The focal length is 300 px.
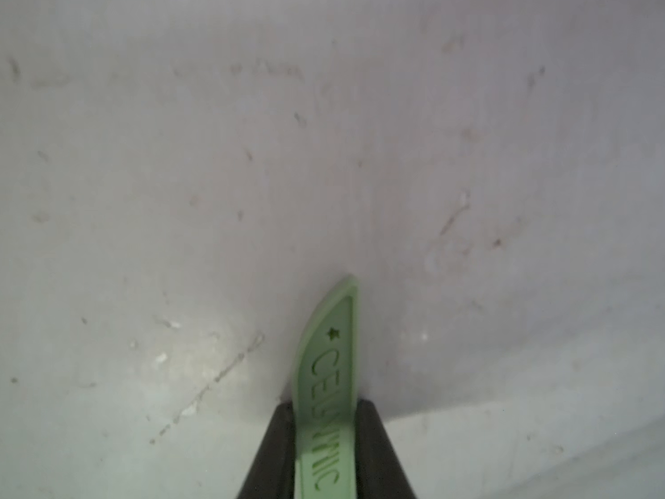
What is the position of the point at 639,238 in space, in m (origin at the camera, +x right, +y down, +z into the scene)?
(0.083, -0.003, 0.084)

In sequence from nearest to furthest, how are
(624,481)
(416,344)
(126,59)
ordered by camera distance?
(126,59) < (416,344) < (624,481)

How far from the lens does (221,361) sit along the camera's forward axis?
3.43 inches

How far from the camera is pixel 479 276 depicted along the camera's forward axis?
0.277 ft

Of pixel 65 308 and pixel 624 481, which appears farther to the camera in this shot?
pixel 624 481

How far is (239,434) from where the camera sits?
0.314 feet

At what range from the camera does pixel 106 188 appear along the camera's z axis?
2.76 inches

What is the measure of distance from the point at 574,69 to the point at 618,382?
0.089 meters

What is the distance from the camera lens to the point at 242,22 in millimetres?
63

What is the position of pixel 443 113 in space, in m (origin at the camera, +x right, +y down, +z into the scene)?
(0.026, -0.030, 0.071)

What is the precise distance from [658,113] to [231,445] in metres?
0.145

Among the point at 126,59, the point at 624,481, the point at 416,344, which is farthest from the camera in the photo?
the point at 624,481

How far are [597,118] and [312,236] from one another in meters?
0.074

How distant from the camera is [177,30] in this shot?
6.2cm

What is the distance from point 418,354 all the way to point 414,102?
0.064 meters

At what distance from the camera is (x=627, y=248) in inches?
3.34

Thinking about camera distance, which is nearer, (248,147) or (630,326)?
(248,147)

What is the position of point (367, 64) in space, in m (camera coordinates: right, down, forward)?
(0.008, -0.038, 0.067)

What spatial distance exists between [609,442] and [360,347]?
9.4cm

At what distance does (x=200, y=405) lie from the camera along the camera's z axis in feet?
0.299

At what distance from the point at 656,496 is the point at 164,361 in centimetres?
17.8

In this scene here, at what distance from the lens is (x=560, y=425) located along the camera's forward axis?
10.2 centimetres
